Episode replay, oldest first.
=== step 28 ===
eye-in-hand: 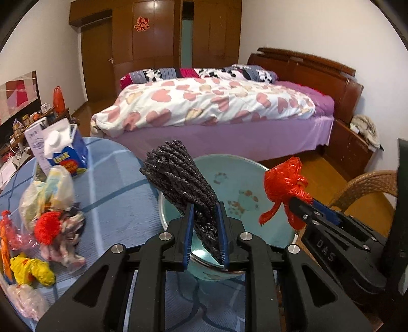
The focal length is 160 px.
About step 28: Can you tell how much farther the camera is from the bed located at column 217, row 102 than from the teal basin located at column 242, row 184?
roughly 15.7 in

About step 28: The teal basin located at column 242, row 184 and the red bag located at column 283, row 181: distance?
roughly 6.7 in

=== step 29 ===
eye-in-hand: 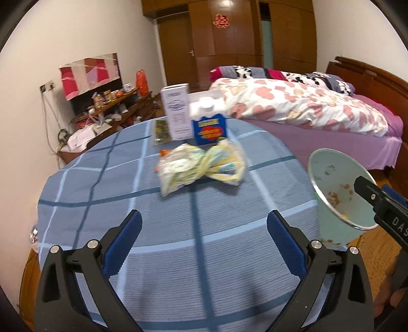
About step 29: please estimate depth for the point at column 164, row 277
roughly 5.7 in

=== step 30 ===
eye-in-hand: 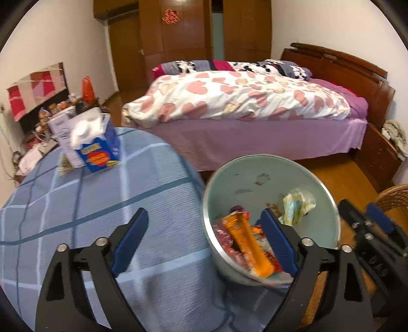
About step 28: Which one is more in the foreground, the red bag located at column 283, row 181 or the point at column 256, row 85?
the red bag located at column 283, row 181

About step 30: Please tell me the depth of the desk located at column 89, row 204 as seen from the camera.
roughly 8.0 in

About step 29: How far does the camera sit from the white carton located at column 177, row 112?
roughly 13.0 in

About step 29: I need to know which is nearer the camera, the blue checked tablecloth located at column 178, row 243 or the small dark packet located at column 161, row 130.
the blue checked tablecloth

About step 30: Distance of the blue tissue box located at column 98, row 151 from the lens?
roughly 9.3 in

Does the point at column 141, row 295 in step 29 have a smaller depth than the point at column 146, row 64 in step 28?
yes

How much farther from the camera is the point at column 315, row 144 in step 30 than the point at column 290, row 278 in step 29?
30.0 in

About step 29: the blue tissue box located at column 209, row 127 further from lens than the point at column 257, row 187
yes

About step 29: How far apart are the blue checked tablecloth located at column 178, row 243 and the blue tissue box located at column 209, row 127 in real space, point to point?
roughly 9.2 in

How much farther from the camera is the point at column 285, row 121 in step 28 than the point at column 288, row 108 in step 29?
9.4 in

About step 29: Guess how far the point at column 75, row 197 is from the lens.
roughly 9.8 in

